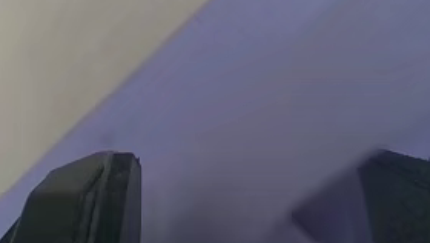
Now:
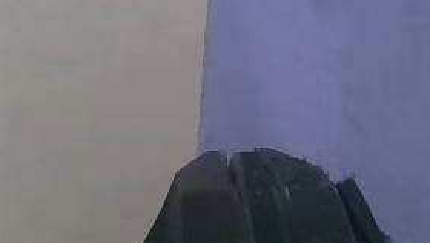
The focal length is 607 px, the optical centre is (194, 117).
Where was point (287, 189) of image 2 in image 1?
on the gripper
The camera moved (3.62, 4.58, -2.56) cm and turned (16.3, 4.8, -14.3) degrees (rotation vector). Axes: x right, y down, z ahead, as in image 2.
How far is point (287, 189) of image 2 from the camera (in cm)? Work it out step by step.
In image 1: it moves with the camera, so can't triangulate
Depth ≈ 7.2 cm
